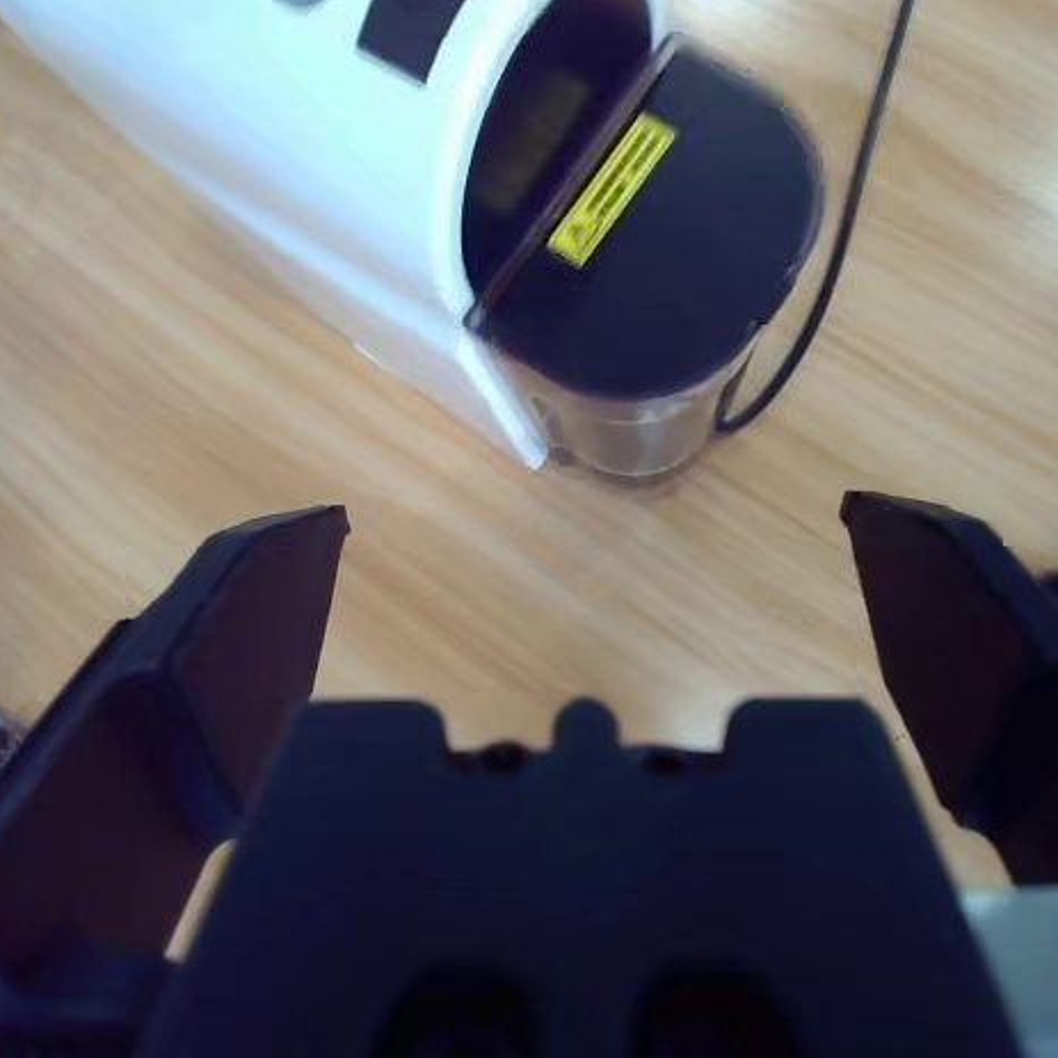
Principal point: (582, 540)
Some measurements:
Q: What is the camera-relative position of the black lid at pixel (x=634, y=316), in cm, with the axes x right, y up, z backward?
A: (1.4, 6.3, -18.9)
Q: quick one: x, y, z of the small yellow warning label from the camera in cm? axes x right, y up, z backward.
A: (1.8, 11.6, -19.4)
